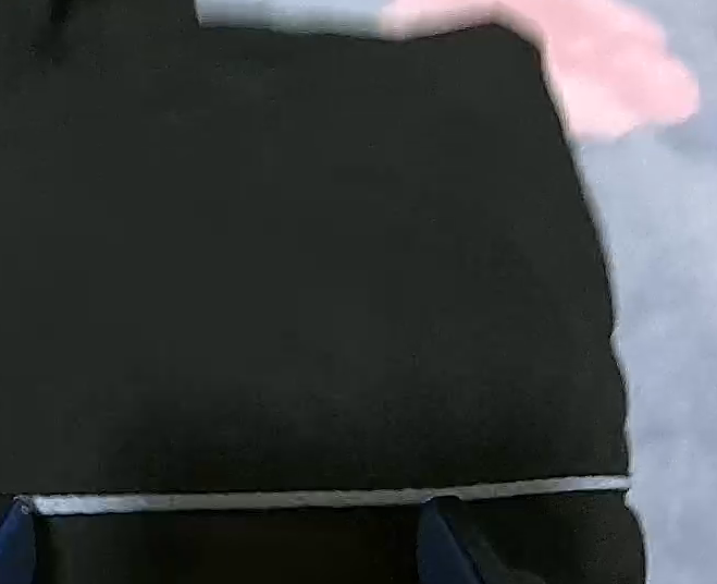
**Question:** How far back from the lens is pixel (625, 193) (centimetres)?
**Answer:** 23.7

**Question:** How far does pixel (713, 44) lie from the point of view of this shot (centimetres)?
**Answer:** 31.9

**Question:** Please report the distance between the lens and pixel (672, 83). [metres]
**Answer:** 0.288

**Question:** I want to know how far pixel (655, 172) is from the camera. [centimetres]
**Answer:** 24.7

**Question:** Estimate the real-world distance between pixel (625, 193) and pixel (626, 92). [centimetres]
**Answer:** 7.1

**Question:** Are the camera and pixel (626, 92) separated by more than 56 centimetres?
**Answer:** no

